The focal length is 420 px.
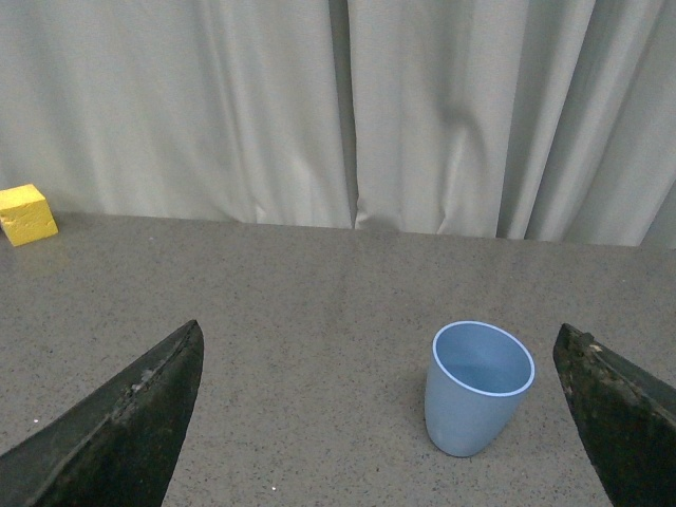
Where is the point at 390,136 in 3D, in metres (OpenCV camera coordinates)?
(0.074, -0.172, 0.592)

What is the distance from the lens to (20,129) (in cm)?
60.1

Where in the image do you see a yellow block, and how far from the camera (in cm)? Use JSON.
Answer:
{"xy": [26, 214], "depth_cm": 59.5}

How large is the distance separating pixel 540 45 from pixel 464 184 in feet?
0.676

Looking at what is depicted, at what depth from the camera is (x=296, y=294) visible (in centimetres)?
54.8

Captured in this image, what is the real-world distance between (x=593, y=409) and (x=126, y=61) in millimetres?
644

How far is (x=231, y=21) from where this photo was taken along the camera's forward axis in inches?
20.34

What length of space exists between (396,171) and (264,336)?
31.1 cm

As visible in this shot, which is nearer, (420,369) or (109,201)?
(420,369)

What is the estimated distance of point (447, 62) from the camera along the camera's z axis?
56.2 cm

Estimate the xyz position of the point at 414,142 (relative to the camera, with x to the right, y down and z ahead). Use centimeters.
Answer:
(11.3, -17.2, 61.8)

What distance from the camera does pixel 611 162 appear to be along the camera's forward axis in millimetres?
652

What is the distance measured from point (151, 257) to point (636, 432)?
615 millimetres

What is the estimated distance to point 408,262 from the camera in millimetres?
634

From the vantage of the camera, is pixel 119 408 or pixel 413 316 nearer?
pixel 119 408

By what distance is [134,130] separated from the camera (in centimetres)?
60.7

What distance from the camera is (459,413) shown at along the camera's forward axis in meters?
0.321

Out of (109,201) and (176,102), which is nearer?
(176,102)
